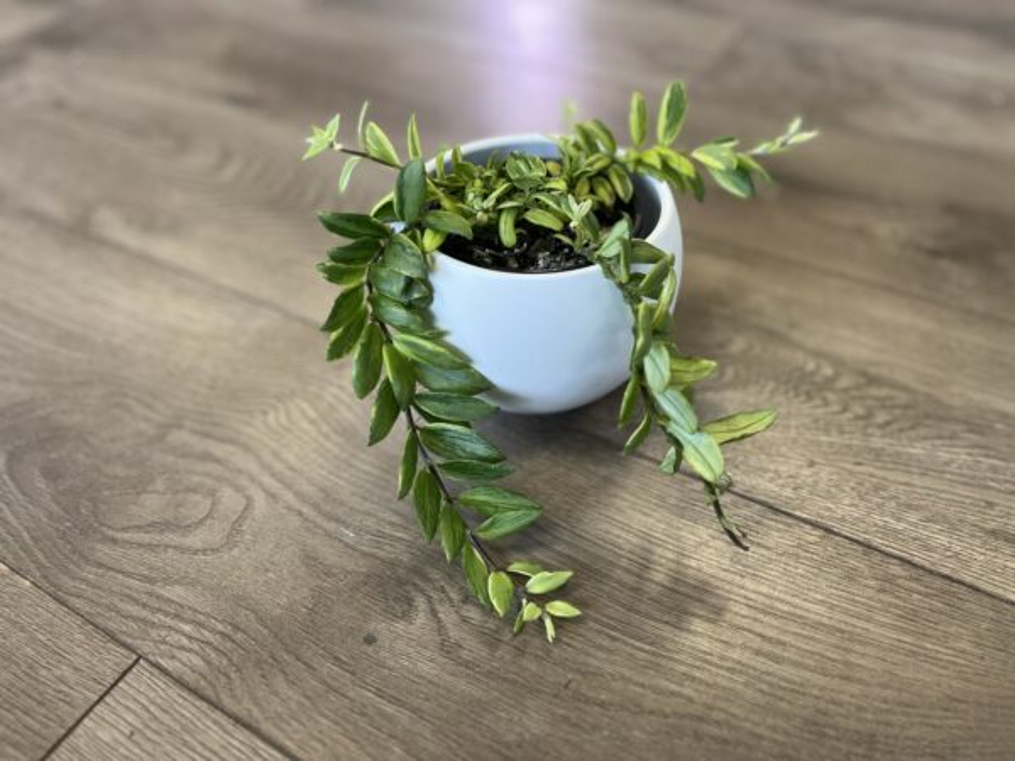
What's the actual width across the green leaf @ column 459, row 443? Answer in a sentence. Side to side, the width of the green leaf @ column 459, row 443 is about 15 mm.
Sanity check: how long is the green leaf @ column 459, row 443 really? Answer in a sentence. A ruler laid along the green leaf @ column 459, row 443 would read about 39 mm.
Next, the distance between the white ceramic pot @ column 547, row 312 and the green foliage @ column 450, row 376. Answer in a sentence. The straight-line distance between the white ceramic pot @ column 547, row 312 and the green foliage @ column 450, row 376 is 52 mm.
